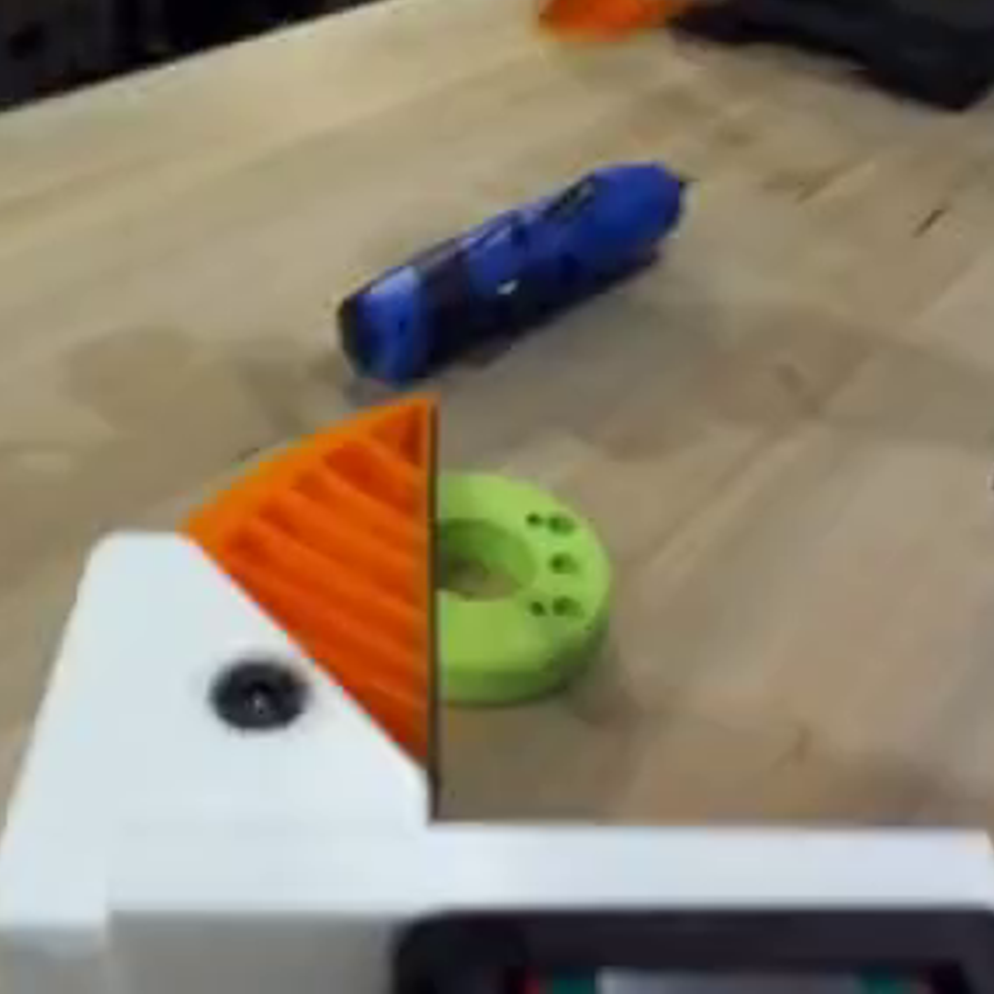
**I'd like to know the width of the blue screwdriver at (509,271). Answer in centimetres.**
5.0 centimetres

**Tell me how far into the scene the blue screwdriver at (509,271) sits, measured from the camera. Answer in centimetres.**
52.7 centimetres

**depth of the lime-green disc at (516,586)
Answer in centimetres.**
41.1 centimetres

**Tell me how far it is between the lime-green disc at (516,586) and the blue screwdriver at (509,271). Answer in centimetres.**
16.1 centimetres

